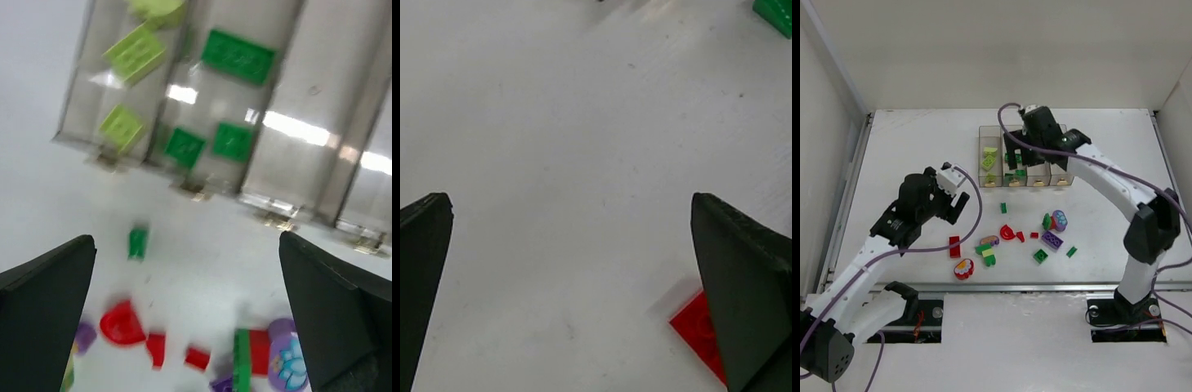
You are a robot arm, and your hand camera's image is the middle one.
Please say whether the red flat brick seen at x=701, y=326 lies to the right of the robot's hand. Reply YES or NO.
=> YES.
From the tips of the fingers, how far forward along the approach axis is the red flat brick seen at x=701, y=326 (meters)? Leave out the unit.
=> 0.007
